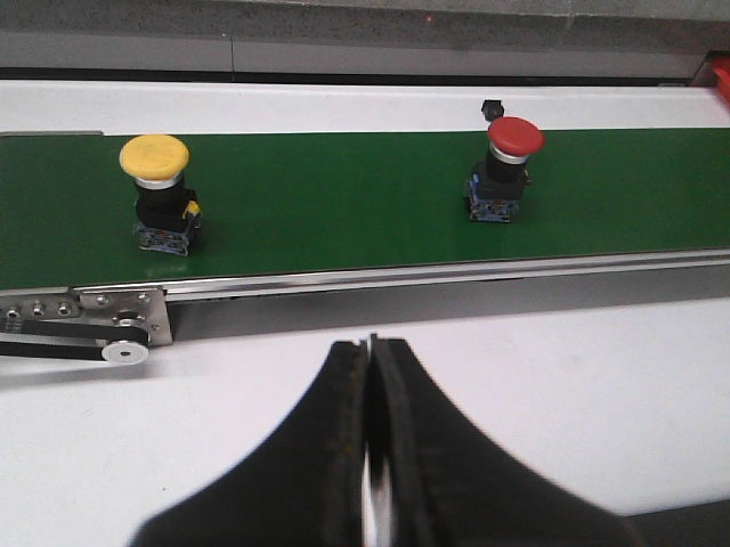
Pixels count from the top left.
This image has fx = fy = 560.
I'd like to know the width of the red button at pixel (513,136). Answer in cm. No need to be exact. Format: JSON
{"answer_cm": 4}
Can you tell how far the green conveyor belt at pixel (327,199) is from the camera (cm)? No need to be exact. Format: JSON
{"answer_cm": 42}
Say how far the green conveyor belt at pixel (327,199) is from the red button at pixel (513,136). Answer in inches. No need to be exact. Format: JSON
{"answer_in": 6}
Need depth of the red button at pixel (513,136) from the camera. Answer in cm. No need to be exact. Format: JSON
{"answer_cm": 38}
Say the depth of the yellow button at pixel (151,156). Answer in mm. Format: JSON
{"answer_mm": 325}
